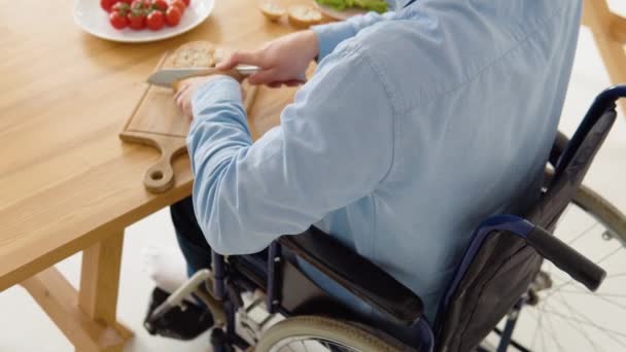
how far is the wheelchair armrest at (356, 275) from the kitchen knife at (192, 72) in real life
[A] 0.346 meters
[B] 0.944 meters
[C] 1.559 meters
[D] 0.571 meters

D

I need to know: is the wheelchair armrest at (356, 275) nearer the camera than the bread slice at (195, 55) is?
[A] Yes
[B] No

A

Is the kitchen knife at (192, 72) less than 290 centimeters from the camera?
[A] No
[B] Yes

B

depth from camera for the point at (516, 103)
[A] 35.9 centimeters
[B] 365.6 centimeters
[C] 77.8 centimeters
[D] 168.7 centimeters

D

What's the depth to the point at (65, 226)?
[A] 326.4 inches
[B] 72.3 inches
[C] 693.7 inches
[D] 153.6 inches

B

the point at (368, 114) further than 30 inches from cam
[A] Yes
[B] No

A

